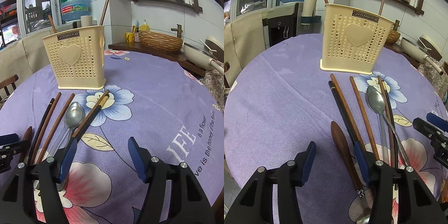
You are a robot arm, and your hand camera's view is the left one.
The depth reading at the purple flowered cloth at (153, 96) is 9.3 inches.
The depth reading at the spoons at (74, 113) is 7.2 inches.
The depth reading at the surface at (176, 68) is 14.1 inches.
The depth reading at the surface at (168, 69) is 14.0 inches.
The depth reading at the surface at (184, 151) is 5.3 inches.
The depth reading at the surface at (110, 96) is 9.5 inches.
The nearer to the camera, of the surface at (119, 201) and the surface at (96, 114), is the surface at (119, 201).
